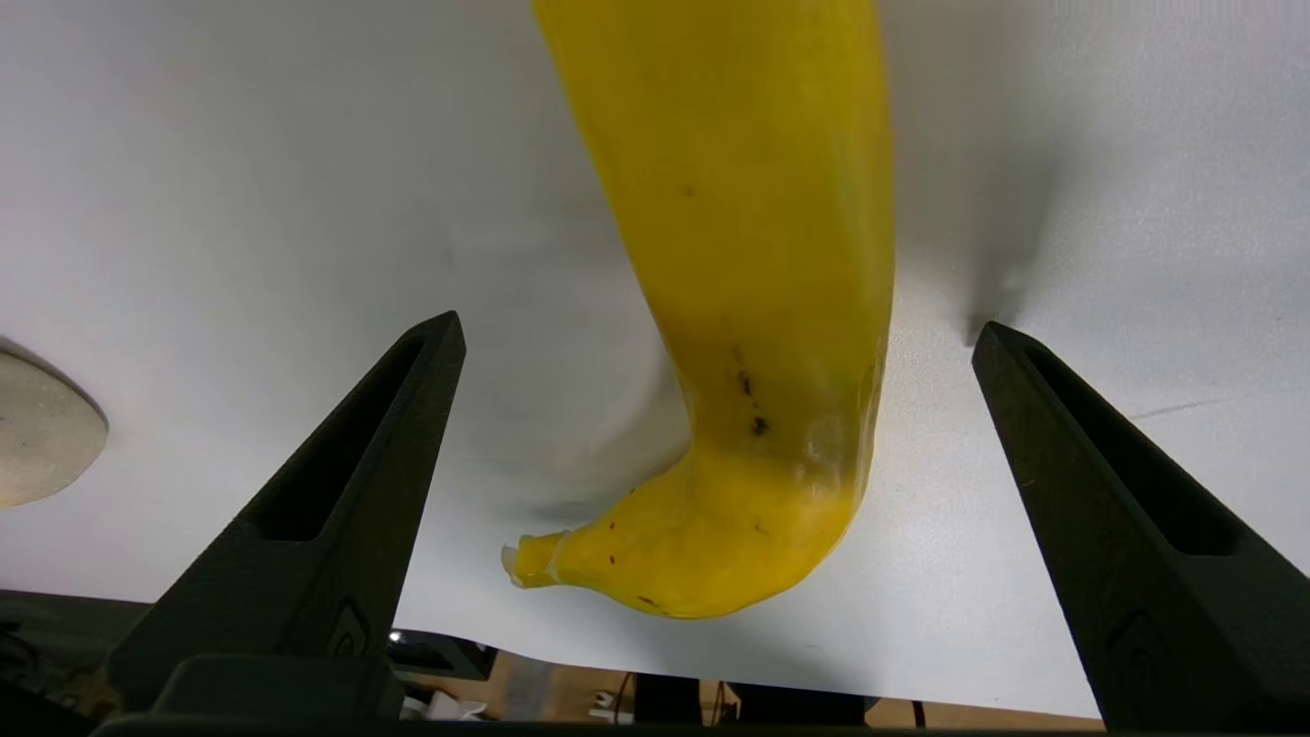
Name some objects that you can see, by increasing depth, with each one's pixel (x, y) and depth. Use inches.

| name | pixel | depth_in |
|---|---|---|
| yellow banana | [740, 149] | 2.9 |
| beige stone | [50, 434] | 7.4 |

